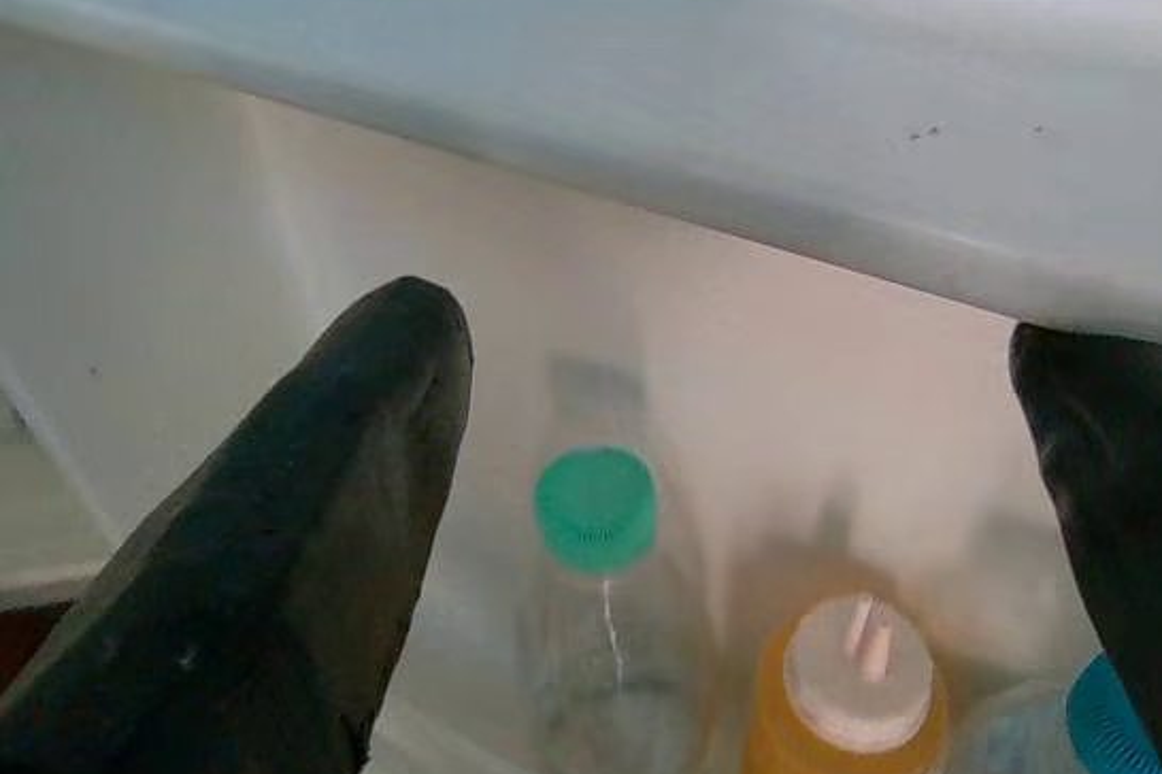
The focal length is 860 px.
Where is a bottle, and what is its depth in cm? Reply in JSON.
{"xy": [848, 717], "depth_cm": 19.1}
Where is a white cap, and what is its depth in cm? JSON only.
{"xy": [858, 664], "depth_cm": 19.7}
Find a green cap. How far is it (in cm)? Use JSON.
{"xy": [592, 498], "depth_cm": 19.4}
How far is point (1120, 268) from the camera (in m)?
0.082
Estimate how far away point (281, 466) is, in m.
0.063
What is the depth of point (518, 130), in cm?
10.1
